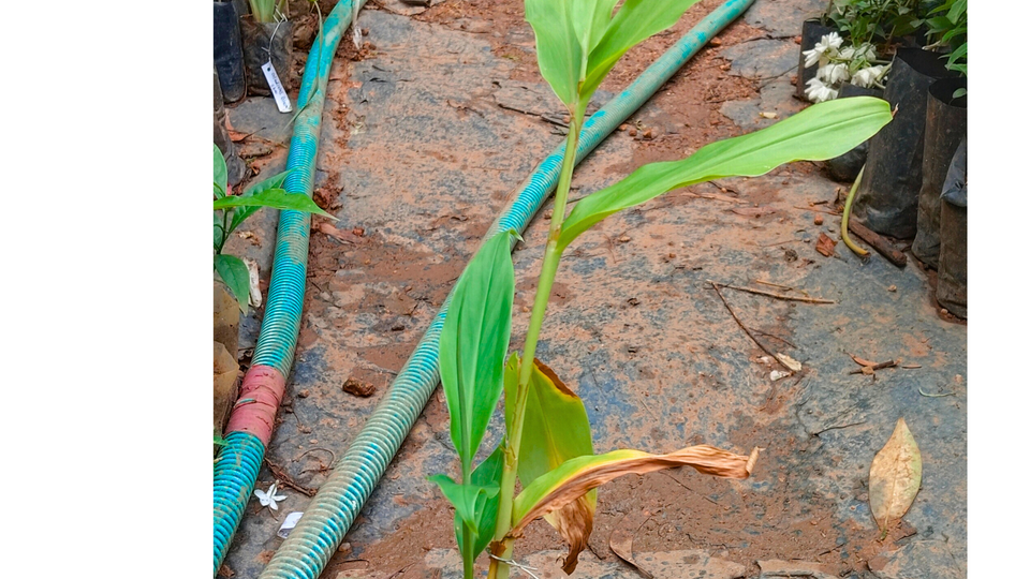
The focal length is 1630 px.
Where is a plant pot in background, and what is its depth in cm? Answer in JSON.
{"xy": [899, 148], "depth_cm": 162.2}
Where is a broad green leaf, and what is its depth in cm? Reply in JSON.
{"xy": [738, 158], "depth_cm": 75.3}
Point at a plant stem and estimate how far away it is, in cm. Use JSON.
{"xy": [505, 488], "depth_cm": 81.2}
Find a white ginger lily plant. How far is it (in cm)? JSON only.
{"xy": [488, 281], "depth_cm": 83.9}
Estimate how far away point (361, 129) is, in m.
1.915
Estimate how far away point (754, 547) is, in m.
1.275
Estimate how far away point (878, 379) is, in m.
1.438
